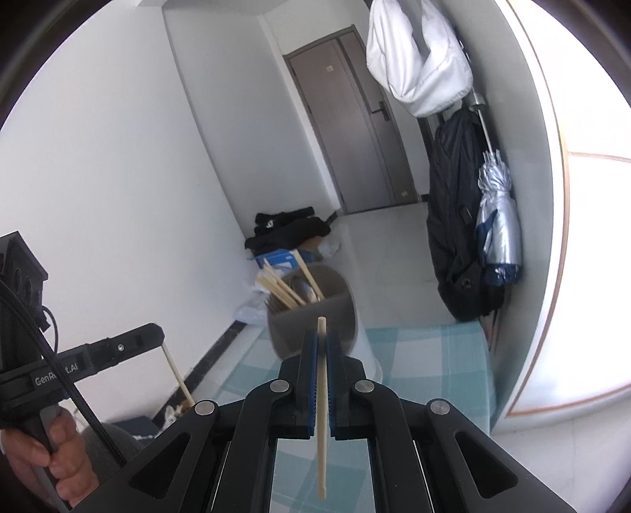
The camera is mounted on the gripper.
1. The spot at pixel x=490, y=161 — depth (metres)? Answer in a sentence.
I'd say 0.31 m.
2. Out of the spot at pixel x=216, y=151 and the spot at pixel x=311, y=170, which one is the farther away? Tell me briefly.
Farther: the spot at pixel x=311, y=170
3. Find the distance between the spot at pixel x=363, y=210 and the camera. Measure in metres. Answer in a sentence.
The spot at pixel x=363, y=210 sits about 2.62 m away.
